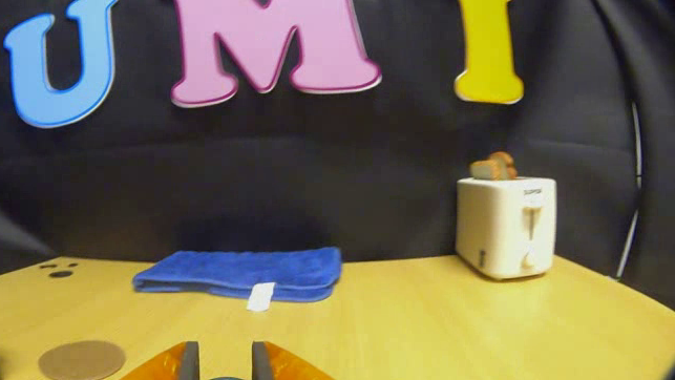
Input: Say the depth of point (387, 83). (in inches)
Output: About 23.9in.
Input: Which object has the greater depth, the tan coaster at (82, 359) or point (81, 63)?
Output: It's point (81, 63).
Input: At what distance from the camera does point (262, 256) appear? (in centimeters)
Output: The camera is 66.1cm from point (262, 256).
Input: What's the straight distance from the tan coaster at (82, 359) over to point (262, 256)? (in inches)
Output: They're about 17.4in apart.
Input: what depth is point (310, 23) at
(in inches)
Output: Approximately 21.9in.
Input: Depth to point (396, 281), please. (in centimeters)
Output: That's 57.1cm.
